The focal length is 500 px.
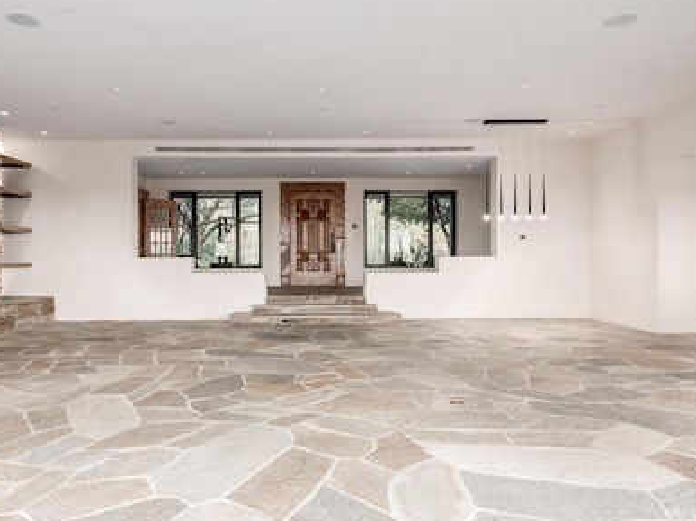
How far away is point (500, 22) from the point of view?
4.71 metres

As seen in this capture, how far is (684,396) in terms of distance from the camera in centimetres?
473

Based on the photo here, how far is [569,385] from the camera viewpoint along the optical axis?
16.5 feet

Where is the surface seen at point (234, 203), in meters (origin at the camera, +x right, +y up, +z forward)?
(-3.00, 1.50, 12.83)

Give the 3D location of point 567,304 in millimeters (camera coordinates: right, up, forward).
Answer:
(4104, -809, 9930)

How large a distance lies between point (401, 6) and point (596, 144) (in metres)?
6.73

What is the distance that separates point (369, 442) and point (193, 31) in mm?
3991

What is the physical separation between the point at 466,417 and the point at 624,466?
109 cm

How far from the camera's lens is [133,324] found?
28.4ft

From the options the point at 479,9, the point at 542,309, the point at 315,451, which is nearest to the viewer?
the point at 315,451

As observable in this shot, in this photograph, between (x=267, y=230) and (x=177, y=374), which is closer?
(x=177, y=374)

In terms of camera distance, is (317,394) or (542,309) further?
(542,309)

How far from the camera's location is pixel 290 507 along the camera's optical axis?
8.34 ft

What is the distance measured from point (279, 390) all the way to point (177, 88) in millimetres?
4131

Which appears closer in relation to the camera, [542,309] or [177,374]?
[177,374]

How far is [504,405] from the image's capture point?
14.2 feet

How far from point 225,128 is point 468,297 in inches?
218

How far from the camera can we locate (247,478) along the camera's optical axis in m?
2.83

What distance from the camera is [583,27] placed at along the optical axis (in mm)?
4883

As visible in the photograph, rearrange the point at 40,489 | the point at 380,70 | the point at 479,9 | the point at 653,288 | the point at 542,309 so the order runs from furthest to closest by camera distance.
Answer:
the point at 542,309
the point at 653,288
the point at 380,70
the point at 479,9
the point at 40,489

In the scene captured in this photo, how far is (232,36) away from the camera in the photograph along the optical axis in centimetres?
479

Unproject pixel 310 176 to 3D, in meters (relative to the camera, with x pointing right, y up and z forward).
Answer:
(-0.98, 2.09, 12.31)

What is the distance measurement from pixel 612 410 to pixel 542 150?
21.8 ft
